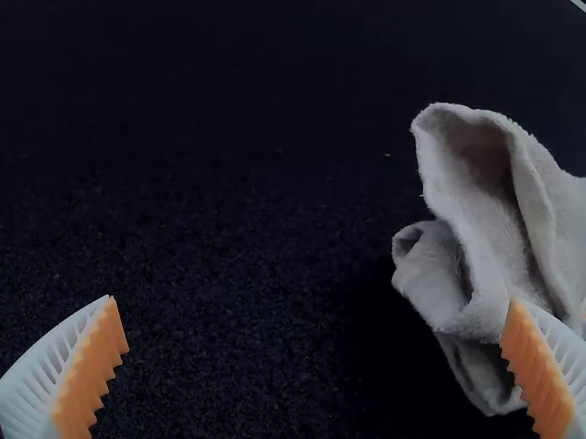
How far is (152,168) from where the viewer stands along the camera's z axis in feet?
0.706

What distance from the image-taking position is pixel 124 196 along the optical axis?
20.1 centimetres

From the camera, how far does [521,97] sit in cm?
36.2

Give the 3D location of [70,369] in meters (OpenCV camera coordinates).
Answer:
(-0.050, 0.028, 0.086)

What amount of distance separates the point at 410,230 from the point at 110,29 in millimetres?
243

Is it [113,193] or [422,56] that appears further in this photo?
[422,56]

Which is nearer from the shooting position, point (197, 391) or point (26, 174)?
point (197, 391)

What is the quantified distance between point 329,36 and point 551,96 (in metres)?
0.203

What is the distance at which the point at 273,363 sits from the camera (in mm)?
169

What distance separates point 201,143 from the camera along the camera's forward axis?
23.4 cm

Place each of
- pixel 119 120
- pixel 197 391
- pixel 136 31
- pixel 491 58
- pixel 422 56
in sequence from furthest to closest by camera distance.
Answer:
pixel 491 58 > pixel 422 56 > pixel 136 31 > pixel 119 120 > pixel 197 391

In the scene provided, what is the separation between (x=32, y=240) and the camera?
17.4cm

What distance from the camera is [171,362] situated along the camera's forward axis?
0.159 meters

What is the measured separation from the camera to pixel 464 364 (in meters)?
0.170

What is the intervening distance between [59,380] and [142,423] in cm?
6.7

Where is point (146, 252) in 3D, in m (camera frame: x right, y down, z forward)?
(-0.067, 0.009, 0.186)

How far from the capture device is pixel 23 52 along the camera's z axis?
0.257 m

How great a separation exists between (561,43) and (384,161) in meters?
0.423

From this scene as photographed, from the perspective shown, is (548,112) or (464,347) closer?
(464,347)

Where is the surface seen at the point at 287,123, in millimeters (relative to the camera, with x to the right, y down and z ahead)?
(-17, -55, 259)

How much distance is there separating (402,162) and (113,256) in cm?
15.4

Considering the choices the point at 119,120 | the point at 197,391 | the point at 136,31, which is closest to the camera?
the point at 197,391

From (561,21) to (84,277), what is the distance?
708mm
